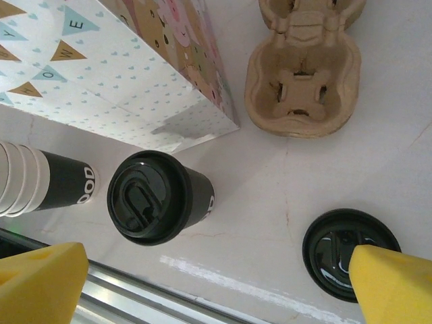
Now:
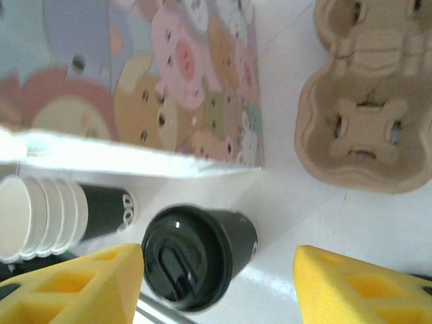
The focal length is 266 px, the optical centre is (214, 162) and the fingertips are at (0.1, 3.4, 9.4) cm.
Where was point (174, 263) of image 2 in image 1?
[140, 198]
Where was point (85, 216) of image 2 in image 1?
[46, 182]
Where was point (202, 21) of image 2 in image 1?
out of view
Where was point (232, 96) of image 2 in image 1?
[207, 54]
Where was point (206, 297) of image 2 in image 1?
[166, 232]
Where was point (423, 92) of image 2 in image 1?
[339, 61]
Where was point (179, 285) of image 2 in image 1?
[144, 216]
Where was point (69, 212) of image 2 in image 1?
[31, 174]
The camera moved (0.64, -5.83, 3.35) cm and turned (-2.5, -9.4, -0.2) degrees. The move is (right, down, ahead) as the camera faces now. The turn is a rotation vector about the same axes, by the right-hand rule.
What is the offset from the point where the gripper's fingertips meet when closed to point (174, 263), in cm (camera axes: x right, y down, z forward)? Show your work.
Same point in image 1: (140, 198)
Lens distortion: small
Without the rotation = (140, 198) rotated by (2.5, 9.4, 0.2) degrees = (186, 185)
Disparity in y = 185 - 263 = -78 px
Pixels from centre = 185 - 162 = 23 px
Depth = (focal length * move down - pixels from centre * move ahead) / disparity = (266 * (-5.83) - 23 * 3.35) / (-78) = (-1550.78 - 77.05) / (-78) = -1627.83 / (-78) = 20.9 cm
Right of the camera = (x - centre x) * depth / focal length = (174 - 214) * 20.9 / 266 = -3.1 cm
Down from the camera = (y - centre y) * depth / focal length = (263 - 162) * 20.9 / 266 = 7.9 cm
Offset = (right, down, depth) - fingertips = (-3.1, 7.9, 20.9) - (0.1, 3.4, 9.4) = (-3.2, 4.5, 11.5) cm
Between the fingers? no
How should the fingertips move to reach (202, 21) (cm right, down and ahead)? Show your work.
Same point in image 1: out of view, so can't triangulate
Depth ≈ 20.5 cm
Right of the camera = (x - centre x) * depth / focal length = (202 - 214) * 20.5 / 266 = -0.9 cm
Down from the camera = (y - centre y) * depth / focal length = (21 - 162) * 20.5 / 266 = -10.9 cm
Offset = (right, down, depth) - fingertips = (-0.9, -10.9, 20.5) - (0.1, 3.4, 9.4) = (-1.0, -14.3, 11.1) cm
Between the fingers? no
